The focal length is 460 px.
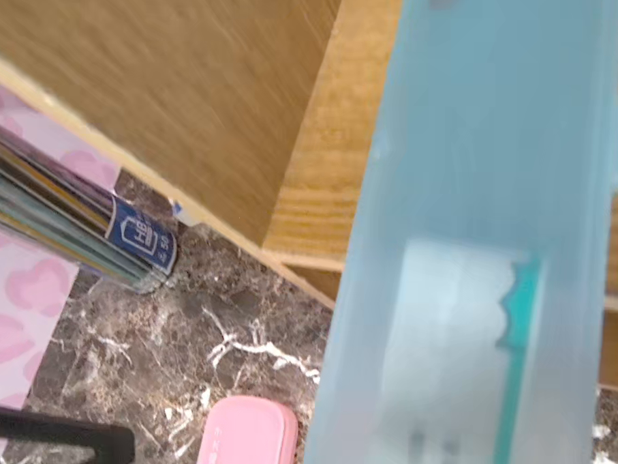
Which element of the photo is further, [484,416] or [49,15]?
[49,15]

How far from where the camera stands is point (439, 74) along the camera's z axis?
0.15 meters

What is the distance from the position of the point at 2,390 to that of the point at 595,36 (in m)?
0.62

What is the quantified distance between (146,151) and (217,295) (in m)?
0.30

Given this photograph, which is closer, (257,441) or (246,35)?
(246,35)

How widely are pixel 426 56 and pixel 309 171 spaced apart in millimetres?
60

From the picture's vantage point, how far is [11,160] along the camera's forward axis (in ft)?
1.21

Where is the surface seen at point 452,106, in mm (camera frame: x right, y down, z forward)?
(45, -36, 143)

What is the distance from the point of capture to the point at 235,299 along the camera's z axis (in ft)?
1.37

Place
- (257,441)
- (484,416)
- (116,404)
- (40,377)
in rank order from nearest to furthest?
(484,416) < (257,441) < (116,404) < (40,377)

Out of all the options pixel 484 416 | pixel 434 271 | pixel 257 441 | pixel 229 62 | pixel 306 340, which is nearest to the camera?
pixel 484 416

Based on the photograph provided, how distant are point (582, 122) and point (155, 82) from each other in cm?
12.1

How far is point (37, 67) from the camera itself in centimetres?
12.3

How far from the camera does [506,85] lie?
13.7cm

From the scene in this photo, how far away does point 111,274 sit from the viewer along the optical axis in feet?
1.47

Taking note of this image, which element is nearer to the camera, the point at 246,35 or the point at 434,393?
the point at 434,393

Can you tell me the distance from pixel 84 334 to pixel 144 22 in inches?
17.02

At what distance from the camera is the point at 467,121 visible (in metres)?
0.14

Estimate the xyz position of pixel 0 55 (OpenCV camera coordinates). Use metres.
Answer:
(-0.065, -0.034, 0.117)

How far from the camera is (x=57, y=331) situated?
20.81 inches

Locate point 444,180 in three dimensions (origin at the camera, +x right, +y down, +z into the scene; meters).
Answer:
(0.040, -0.014, 0.133)

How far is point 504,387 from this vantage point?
0.10 meters

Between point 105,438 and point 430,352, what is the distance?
6.14 inches
